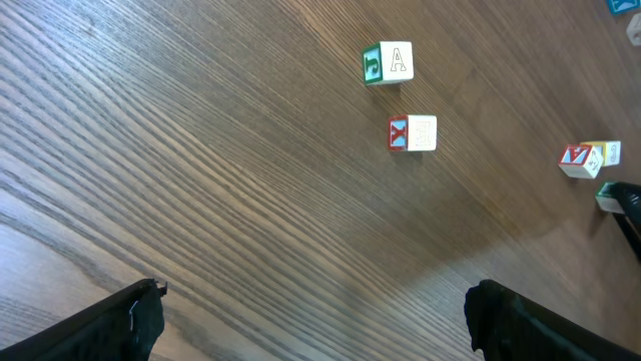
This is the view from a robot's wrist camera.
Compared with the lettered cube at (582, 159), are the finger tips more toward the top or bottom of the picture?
bottom
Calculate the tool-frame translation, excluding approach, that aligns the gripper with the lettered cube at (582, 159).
30.6 centimeters right and 7.2 centimeters down
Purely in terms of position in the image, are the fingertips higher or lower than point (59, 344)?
higher
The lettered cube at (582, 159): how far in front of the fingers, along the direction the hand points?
about 28.0 centimeters
